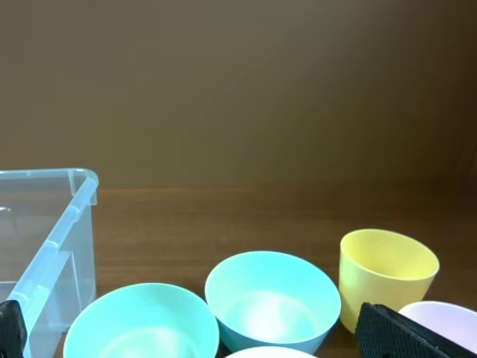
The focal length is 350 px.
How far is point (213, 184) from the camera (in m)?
0.65
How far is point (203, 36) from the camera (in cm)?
53.5
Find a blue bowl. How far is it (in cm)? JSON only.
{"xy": [272, 296], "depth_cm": 36.8}
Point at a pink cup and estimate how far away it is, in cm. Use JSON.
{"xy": [463, 326], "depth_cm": 23.9}
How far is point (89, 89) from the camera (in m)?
0.56
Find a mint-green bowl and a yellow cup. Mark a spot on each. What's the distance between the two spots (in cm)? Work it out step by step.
Mint-green bowl: pixel (142, 341), depth ~ 31.7 cm
Yellow cup: pixel (389, 264), depth ~ 33.8 cm
Offset across the image ~ 24.7 cm
Depth offset = 33.8 - 31.7 = 2.1 cm
Total distance = sqrt(offset across the image**2 + depth offset**2) = sqrt(24.7**2 + 2.1**2) = 24.8 cm
